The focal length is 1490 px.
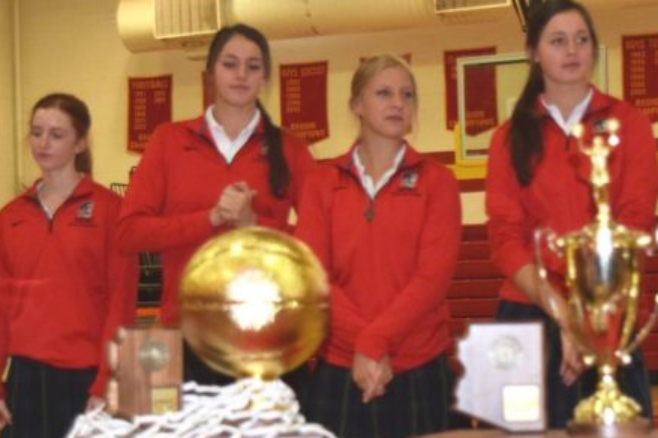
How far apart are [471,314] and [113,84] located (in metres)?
4.67

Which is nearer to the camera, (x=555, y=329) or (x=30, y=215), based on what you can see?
(x=555, y=329)

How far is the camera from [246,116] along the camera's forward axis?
11.3 ft

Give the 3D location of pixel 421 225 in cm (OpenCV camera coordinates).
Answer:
(20, 1, 320)

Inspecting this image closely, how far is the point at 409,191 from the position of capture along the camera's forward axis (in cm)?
322

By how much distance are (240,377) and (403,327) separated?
1.08 m

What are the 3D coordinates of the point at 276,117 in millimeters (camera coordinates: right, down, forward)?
(-528, -1023, 15204)

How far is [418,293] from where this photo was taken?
121 inches

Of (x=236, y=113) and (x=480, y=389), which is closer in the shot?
(x=480, y=389)

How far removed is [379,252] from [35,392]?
93cm

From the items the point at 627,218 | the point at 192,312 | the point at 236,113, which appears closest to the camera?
the point at 192,312

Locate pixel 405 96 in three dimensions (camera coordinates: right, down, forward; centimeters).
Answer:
(17, -26, 322)

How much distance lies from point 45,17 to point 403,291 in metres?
13.8

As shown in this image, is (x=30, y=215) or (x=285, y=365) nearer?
(x=285, y=365)

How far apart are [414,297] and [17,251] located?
1092 millimetres

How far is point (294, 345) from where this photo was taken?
1.90 meters

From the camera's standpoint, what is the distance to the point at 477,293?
14.4 meters

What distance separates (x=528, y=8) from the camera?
9959 mm

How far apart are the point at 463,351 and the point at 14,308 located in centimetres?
194

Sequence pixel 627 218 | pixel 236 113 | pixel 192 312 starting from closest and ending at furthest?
pixel 192 312 < pixel 627 218 < pixel 236 113

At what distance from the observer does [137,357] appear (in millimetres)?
1953

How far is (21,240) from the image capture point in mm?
3630

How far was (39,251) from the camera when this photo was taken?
3.60 metres
